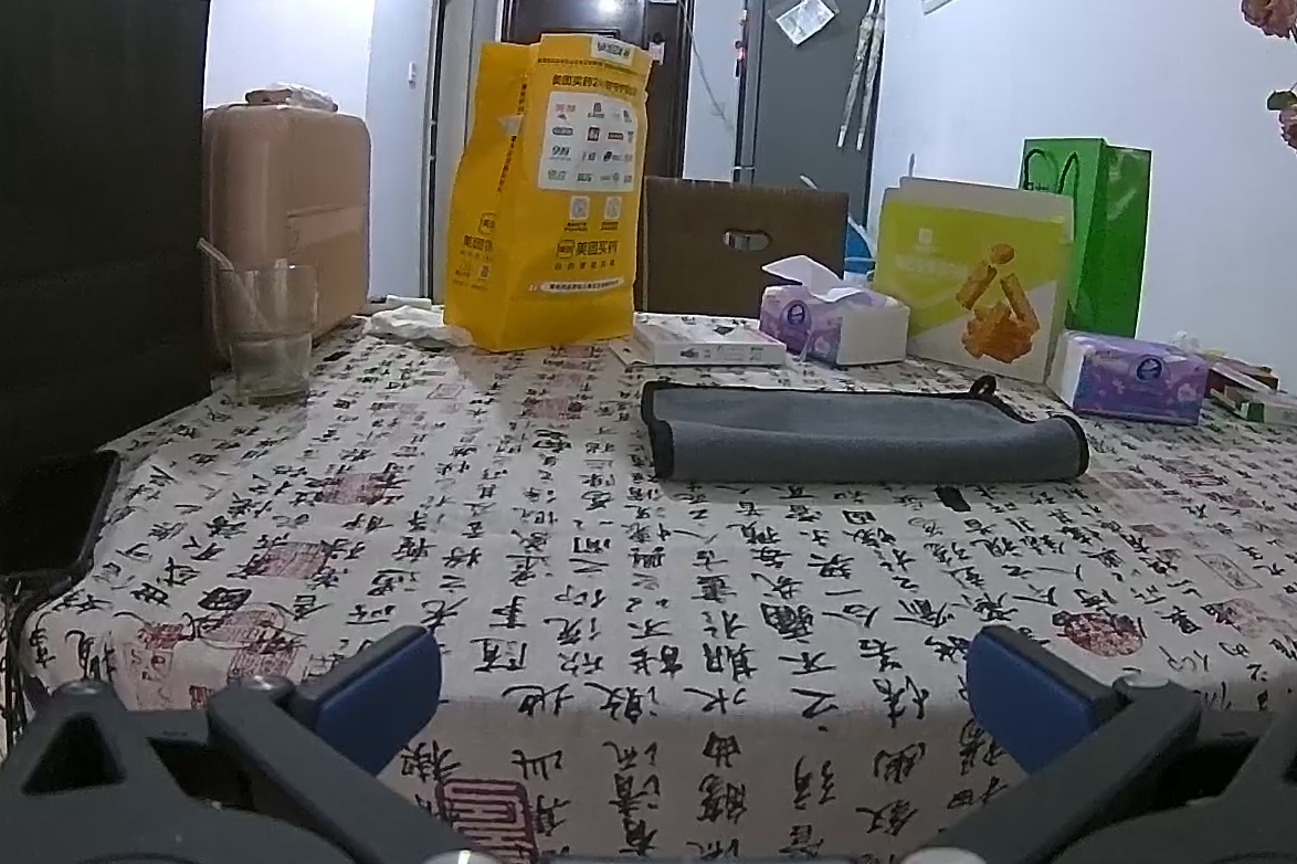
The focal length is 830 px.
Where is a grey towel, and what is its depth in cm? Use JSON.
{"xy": [707, 434], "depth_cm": 47.6}
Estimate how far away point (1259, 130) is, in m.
0.96
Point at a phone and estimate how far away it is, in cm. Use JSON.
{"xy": [38, 539], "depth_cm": 30.3}
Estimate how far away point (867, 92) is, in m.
3.18
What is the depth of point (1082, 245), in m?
0.81
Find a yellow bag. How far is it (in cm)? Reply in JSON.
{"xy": [541, 230], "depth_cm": 73.5}
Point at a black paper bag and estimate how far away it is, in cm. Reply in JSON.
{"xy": [38, 99], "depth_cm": 34.1}
